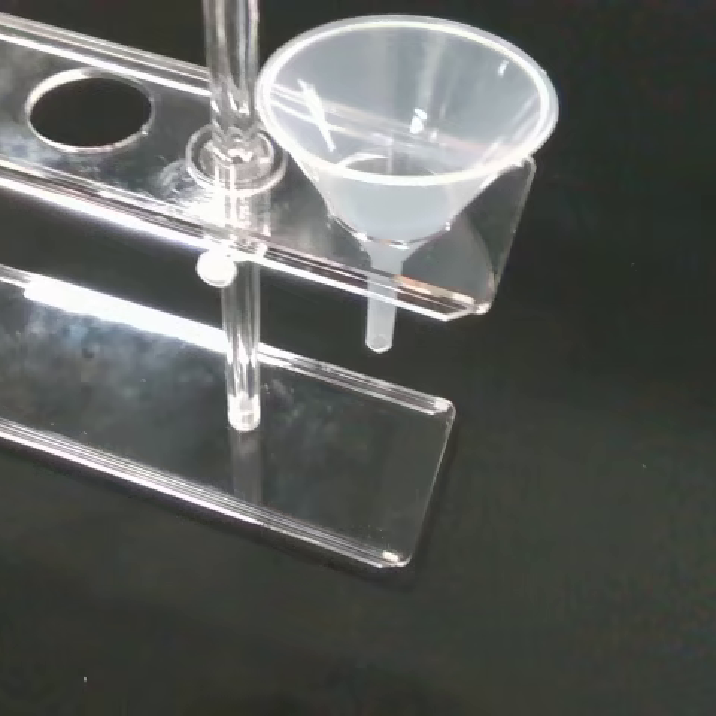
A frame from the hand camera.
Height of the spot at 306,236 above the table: 174 millimeters
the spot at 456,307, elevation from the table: 171 millimeters
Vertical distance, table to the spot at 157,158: 178 millimeters
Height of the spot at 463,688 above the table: 0 millimeters
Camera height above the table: 395 millimeters
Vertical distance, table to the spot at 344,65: 209 millimeters
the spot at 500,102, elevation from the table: 212 millimeters
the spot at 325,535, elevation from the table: 0 millimeters
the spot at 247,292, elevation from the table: 113 millimeters
